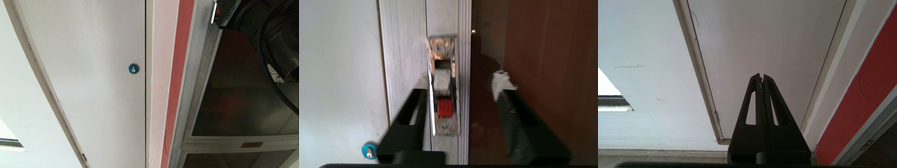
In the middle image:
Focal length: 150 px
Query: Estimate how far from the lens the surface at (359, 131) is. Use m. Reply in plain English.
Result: About 0.391 m from the camera.
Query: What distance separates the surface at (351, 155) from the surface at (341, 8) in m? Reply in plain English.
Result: Approximately 0.375 m.
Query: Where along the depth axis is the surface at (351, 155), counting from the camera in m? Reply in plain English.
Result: I'd estimate 0.408 m.
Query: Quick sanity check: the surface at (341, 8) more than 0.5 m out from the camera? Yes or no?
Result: No
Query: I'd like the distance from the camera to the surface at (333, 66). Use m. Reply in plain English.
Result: I'd estimate 0.359 m.
